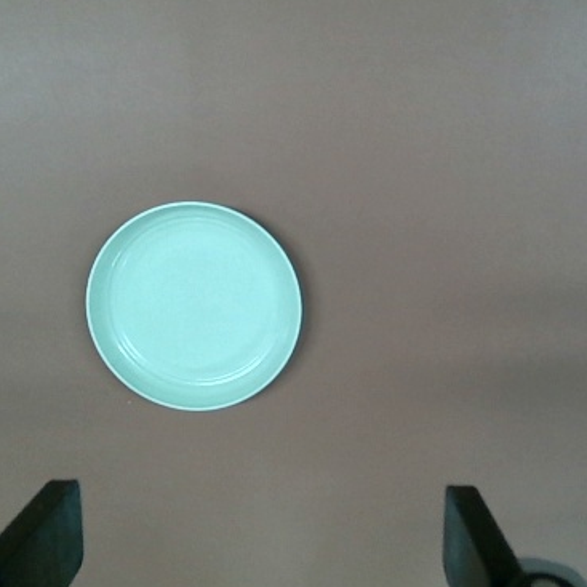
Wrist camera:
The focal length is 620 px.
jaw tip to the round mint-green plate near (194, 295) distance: 438 mm
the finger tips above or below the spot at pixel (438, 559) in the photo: above
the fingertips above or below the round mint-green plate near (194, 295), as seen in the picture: below
